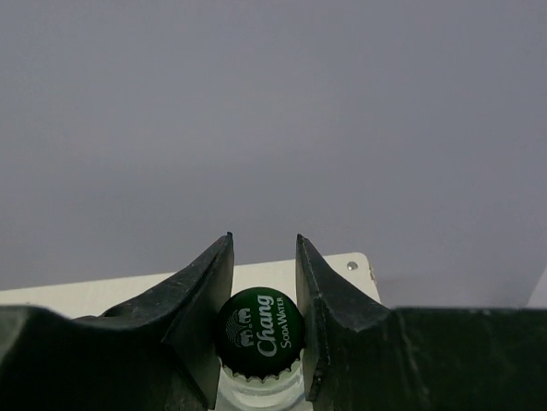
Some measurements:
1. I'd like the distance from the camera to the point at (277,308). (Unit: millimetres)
118 millimetres.
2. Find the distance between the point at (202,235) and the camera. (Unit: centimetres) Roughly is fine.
58 centimetres.
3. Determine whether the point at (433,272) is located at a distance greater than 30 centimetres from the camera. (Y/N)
Y.
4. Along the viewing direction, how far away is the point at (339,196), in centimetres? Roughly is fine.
53 centimetres.
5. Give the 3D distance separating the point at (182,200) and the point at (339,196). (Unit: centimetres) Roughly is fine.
23 centimetres.
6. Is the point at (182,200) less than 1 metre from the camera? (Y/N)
Y.
